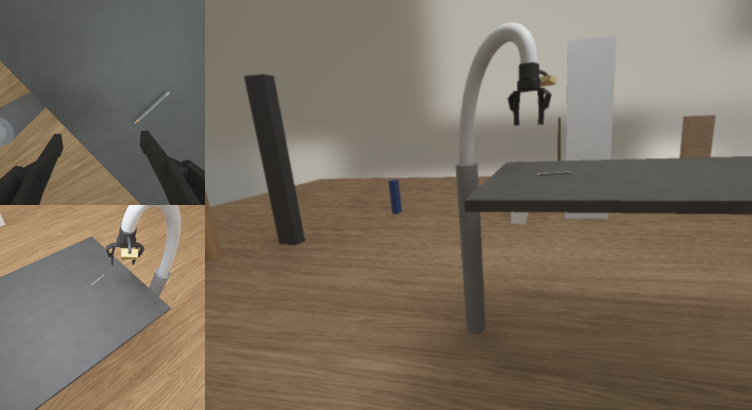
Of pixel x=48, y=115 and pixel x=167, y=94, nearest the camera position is pixel x=167, y=94.
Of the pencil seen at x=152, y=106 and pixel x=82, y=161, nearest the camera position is the pencil seen at x=152, y=106.
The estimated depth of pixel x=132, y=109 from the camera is 32.3 cm.
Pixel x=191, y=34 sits 26.9 cm from the camera.
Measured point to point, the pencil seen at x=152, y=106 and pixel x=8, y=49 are 34.5 cm apart.
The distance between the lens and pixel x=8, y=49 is 26.7 cm.
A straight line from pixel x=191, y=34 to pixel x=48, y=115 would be 111.1 cm long.
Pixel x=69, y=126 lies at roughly 33.5 cm from the camera.
